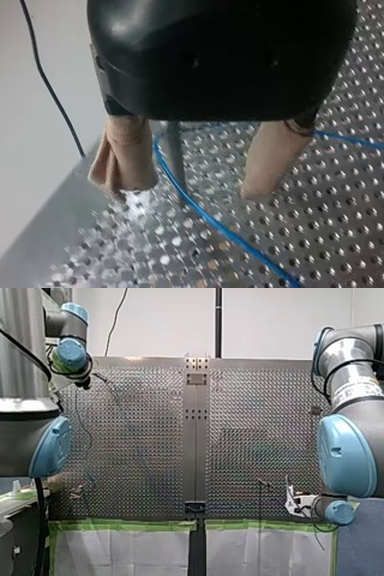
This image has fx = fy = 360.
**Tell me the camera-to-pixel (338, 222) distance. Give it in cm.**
34.2 cm from the camera.

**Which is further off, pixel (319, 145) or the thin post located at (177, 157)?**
That's pixel (319, 145).

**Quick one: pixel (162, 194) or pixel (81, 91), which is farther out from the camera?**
Pixel (81, 91), I'd say.

